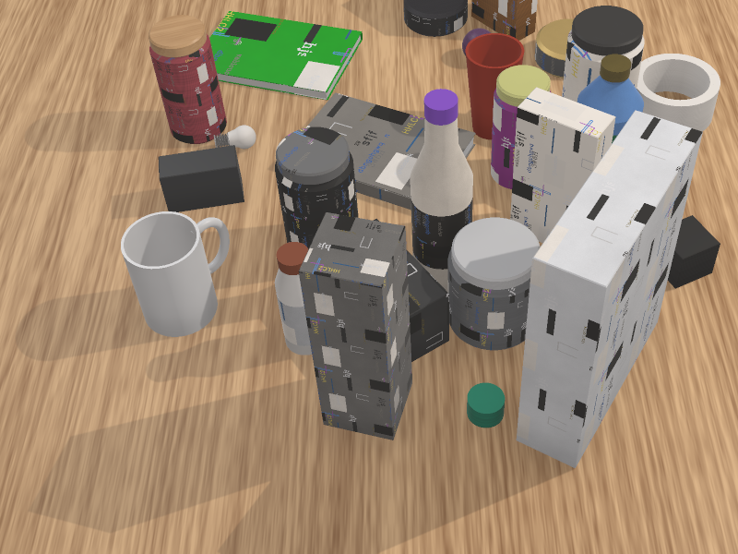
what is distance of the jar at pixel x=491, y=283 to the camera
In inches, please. about 37.0 inches
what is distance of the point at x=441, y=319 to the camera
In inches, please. about 39.1 inches
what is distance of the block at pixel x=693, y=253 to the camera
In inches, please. about 40.3 inches
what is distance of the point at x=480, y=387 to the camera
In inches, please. about 37.7 inches
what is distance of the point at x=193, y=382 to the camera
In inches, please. about 39.8 inches
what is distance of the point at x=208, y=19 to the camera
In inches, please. about 55.9 inches
